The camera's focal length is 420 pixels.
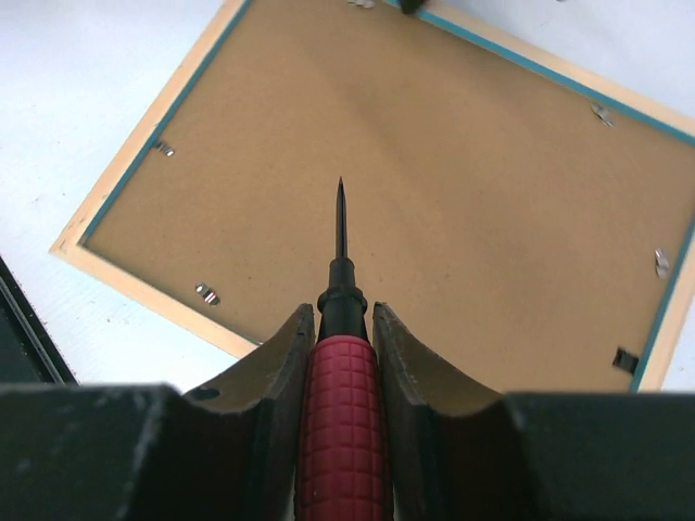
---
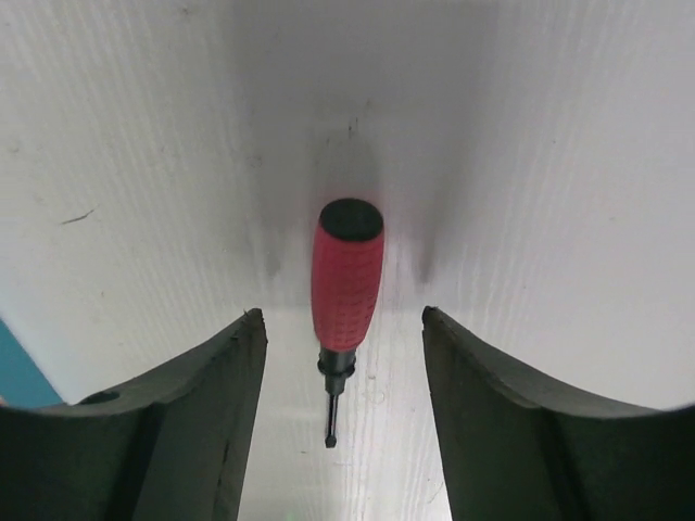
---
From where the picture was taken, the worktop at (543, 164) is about 0.124 meters away.
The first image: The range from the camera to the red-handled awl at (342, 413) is 0.100 meters.
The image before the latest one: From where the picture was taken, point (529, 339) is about 0.314 meters away.
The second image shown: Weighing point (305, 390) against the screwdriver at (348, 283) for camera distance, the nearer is the screwdriver at (348, 283).
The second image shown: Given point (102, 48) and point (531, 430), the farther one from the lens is point (102, 48).
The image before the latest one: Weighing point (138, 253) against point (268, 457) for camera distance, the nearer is point (268, 457).
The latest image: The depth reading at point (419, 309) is 0.164 meters.
